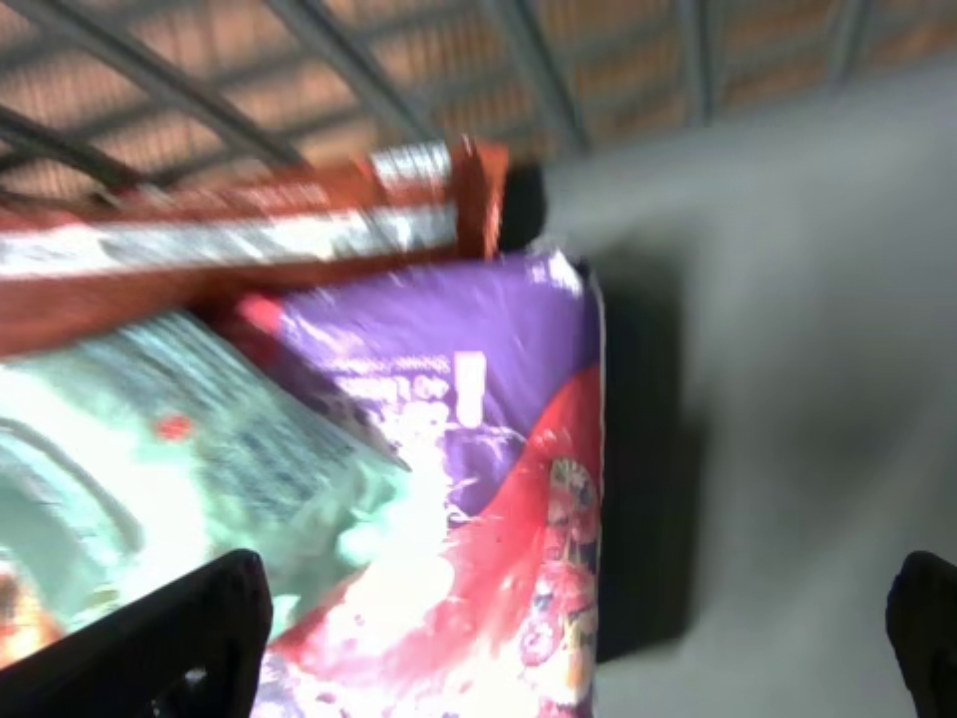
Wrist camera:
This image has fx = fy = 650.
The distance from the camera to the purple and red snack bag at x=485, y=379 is 6.0 in.
